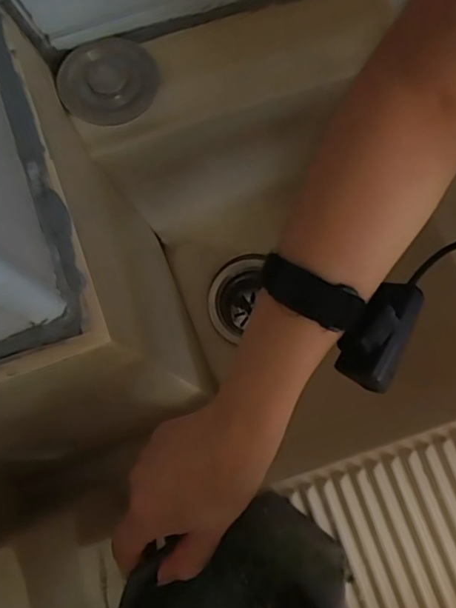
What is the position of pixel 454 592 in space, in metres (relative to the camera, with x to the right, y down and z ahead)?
(0.173, 0.219, 0.420)

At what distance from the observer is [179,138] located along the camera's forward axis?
0.495 metres

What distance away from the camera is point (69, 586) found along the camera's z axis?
0.483 metres

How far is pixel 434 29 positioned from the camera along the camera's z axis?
253 mm

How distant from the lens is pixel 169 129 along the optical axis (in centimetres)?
47.9

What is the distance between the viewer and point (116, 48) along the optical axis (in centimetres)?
46.4

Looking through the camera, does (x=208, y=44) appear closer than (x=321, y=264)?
No

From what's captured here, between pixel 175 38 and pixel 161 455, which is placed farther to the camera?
pixel 175 38

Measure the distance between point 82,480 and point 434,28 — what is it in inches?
21.66

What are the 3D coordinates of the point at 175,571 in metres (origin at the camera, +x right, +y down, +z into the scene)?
(-0.032, 0.161, 0.340)

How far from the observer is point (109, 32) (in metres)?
0.466

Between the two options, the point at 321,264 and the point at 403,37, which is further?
the point at 321,264

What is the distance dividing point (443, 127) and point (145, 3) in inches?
11.44

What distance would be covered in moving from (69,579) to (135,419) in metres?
0.142

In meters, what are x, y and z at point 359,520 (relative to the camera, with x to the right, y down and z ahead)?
(0.106, 0.174, 0.444)

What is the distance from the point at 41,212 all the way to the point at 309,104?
286 millimetres

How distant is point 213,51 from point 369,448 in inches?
14.64

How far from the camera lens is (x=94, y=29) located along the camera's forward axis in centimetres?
45.8

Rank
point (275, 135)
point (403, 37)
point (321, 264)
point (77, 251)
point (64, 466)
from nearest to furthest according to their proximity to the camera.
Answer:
point (403, 37) < point (321, 264) < point (77, 251) < point (275, 135) < point (64, 466)

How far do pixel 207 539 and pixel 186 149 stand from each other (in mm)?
341

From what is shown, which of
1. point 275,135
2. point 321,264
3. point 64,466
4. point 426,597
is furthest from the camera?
point 64,466

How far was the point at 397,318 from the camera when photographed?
0.335 m

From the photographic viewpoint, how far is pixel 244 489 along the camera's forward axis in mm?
323
